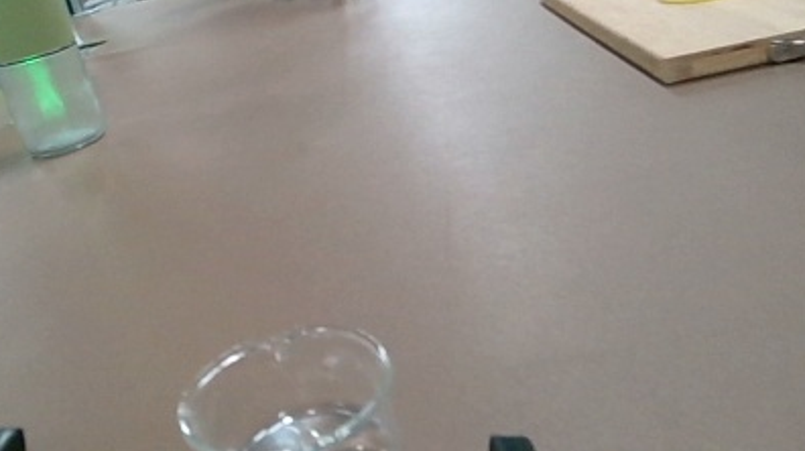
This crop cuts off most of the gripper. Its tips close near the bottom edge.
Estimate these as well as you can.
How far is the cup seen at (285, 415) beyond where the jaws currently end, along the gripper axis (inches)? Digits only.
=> 1.6
